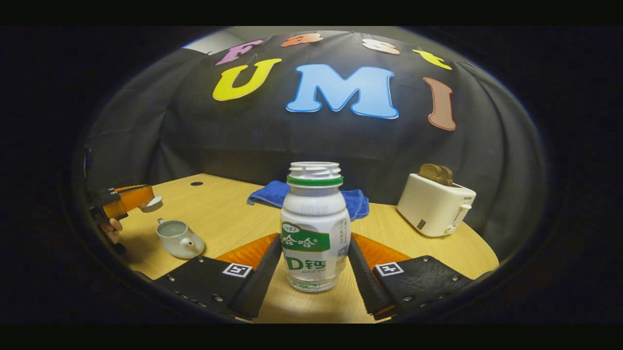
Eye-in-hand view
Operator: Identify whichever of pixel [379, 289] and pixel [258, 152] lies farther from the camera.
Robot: pixel [258, 152]
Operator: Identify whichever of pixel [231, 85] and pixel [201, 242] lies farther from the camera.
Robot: pixel [231, 85]
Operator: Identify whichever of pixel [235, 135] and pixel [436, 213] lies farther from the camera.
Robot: pixel [235, 135]
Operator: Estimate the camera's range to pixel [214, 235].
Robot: 249 millimetres
